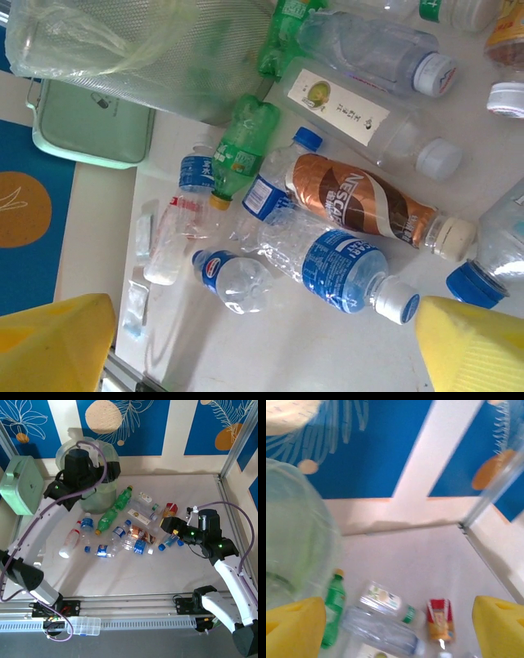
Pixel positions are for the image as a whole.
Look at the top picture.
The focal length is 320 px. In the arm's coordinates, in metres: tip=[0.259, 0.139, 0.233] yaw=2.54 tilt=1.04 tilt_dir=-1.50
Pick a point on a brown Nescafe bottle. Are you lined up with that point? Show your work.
Brown Nescafe bottle: at (360, 200)
Where the gripper would land, going straight down: (461, 297)
Error right in the picture ≈ -0.062 m
Error up in the picture ≈ 0.076 m
Picture right, in the arm's axes = (cos(yaw), sin(yaw)) = (cos(2.54), sin(2.54)) = (-0.824, 0.566)
Picture up, in the arm's axes = (-sin(yaw), cos(yaw)) = (-0.566, -0.824)
Move = error right × picture right + error up × picture up = -0.062 × (-0.824, 0.566) + 0.076 × (-0.566, -0.824) = (0.008, -0.098) m
Target = tip + move = (0.259, 0.139) + (0.008, -0.098) = (0.267, 0.041) m
Length of the move = √(0.008² + (-0.098)²) = 0.098 m
Lined up (within 0.02 m)? 0.098 ≥ 0.02, so no
